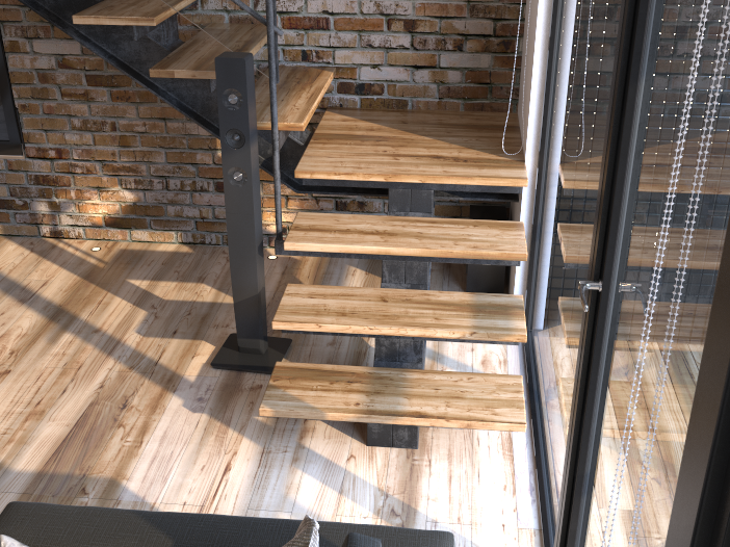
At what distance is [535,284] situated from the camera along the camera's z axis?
3.66 metres

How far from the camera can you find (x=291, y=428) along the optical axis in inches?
129

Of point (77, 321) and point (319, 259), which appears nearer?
point (77, 321)

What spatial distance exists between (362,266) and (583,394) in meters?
2.39

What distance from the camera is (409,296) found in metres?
3.38

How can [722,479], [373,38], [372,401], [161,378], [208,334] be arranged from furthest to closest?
[373,38]
[208,334]
[161,378]
[372,401]
[722,479]

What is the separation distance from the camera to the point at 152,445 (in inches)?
125

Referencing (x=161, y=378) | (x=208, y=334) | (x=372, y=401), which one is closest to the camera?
(x=372, y=401)

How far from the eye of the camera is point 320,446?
3170mm

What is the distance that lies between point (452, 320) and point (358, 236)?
49cm

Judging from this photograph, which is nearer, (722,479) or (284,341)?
(722,479)

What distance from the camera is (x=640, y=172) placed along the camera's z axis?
1760mm

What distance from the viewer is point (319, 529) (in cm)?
194

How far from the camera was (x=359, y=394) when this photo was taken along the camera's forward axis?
123 inches

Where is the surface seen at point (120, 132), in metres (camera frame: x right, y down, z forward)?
(-1.18, -0.68, 4.49)

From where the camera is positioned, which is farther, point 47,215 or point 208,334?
point 47,215

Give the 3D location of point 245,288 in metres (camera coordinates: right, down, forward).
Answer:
(-0.46, 0.06, 3.54)

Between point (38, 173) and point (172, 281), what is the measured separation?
95cm

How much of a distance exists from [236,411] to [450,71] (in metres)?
1.85

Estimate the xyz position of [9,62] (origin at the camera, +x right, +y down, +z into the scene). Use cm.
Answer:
(-168, -99, 440)

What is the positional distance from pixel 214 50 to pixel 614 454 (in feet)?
8.14

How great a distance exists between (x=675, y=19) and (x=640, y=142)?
0.30 m

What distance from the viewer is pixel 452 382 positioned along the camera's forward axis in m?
3.20
